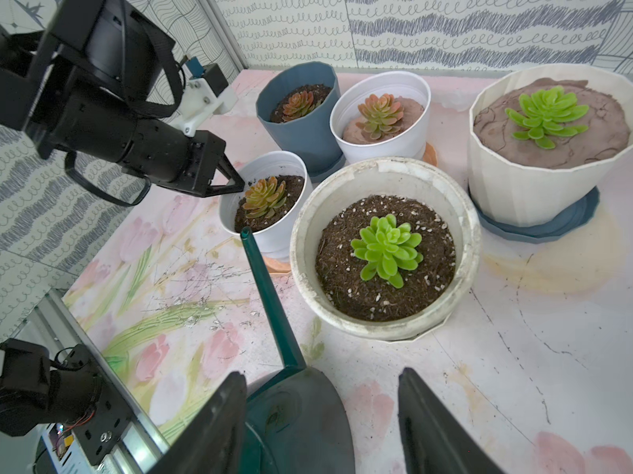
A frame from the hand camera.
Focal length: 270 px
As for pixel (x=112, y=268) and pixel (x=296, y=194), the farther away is pixel (x=112, y=268).
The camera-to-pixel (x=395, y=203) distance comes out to 29.3 centimeters.
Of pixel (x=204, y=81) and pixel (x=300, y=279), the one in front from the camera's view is pixel (x=300, y=279).
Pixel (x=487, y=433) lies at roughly 26.4 centimeters from the camera.
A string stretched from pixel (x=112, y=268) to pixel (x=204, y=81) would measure 46.5 centimeters.
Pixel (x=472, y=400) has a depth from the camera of 27.8 centimeters.
